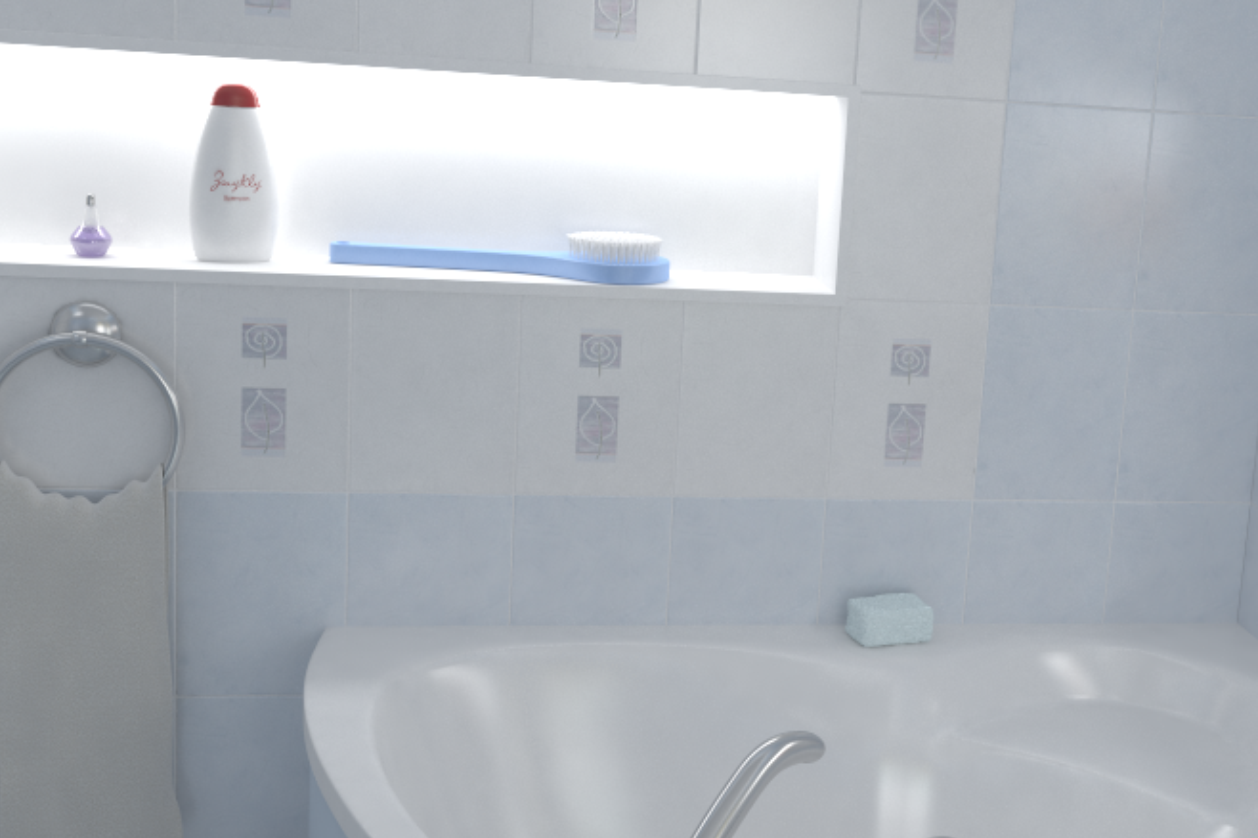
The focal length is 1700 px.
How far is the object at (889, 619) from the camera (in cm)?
279.8
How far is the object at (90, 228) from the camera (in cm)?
258.5
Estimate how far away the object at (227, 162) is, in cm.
262.6
